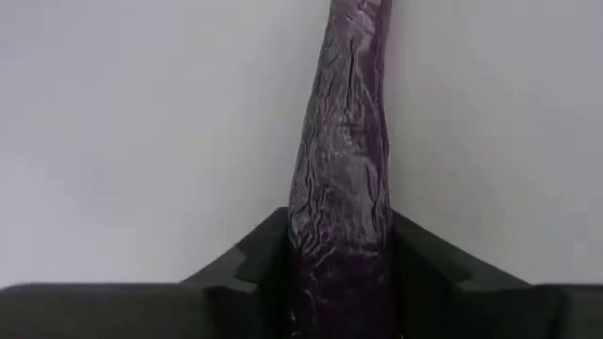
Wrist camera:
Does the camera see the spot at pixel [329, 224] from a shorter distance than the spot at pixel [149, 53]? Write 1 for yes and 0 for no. 1
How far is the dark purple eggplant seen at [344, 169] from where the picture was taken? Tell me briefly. 8.3 cm, roughly.
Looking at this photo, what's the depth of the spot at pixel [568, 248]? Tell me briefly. Depth: 10.3 cm.
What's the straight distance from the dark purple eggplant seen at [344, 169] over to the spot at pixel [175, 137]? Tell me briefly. Roughly 7.7 cm in a straight line.
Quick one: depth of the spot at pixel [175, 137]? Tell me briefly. That's 12.4 cm.
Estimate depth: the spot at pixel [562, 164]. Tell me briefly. Around 10.4 cm.
